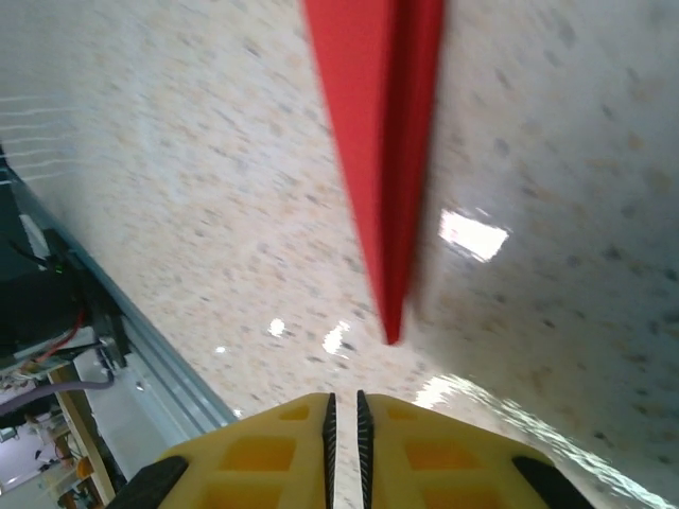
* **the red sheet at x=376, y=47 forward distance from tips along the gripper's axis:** 2.4 cm
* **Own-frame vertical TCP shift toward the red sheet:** up
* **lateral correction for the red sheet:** right by 0.5 cm
